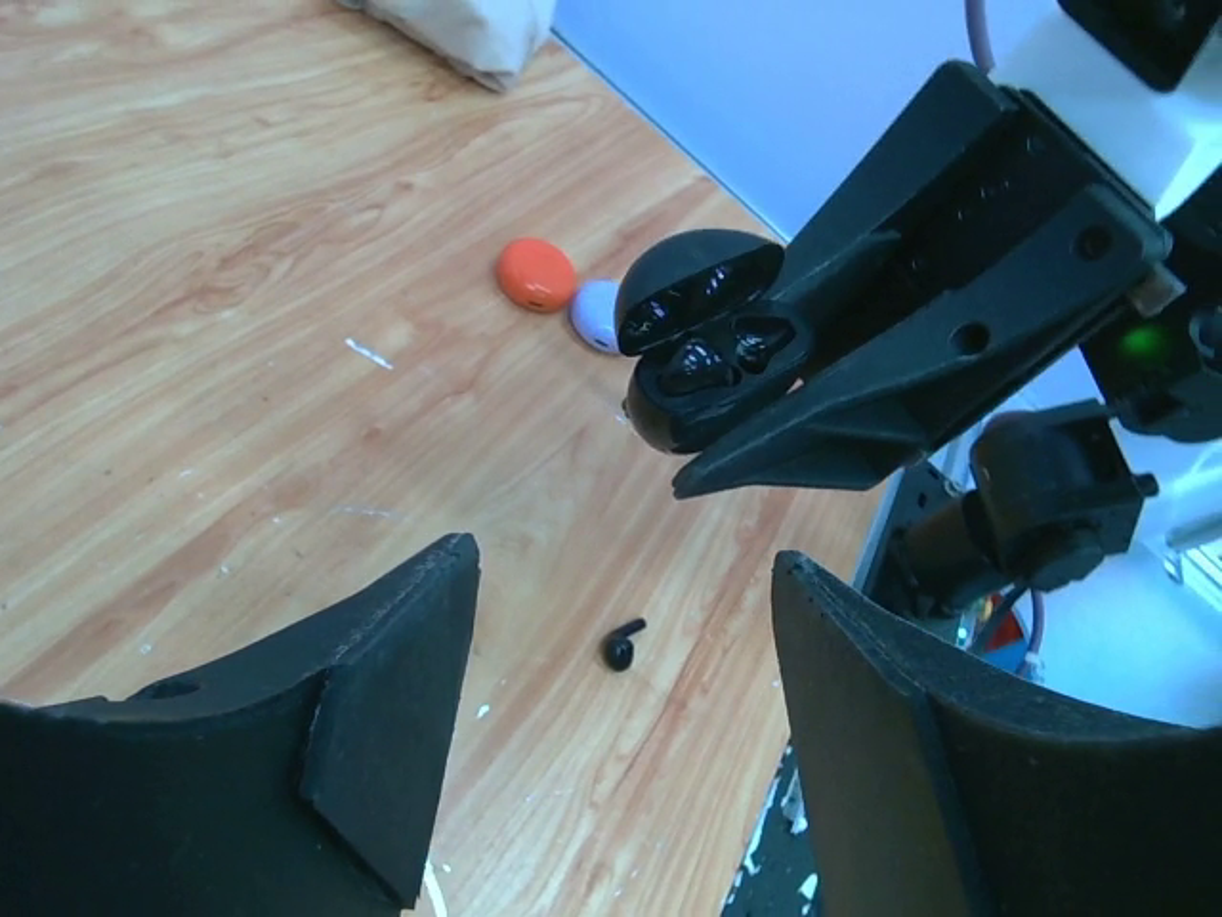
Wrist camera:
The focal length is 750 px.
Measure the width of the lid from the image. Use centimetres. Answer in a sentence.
Edge to edge, the lid spans 2.0cm.
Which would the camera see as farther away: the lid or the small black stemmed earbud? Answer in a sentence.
Given the lid and the small black stemmed earbud, the farther one from the lens is the small black stemmed earbud.
